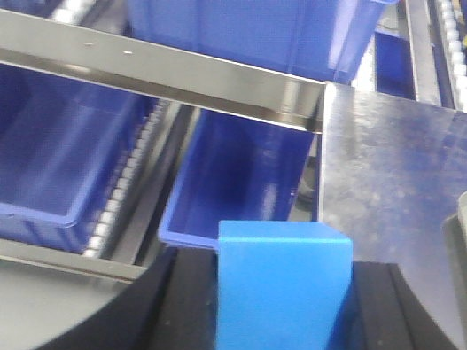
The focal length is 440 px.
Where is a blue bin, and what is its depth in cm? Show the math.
Position in the image: (312, 39)
Edge pixels: (151, 41), (368, 41)
Size in the image = 368 - 151 = 217 px
Real size ~ 29.3 cm
Distance from the camera = focal length * real size / size in the image = 440 * 29.3 / 217 = 59.4 cm
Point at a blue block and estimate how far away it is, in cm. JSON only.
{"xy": [284, 270], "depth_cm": 10.6}
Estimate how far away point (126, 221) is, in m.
1.09
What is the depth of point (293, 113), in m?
0.66
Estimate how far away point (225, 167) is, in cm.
113.8
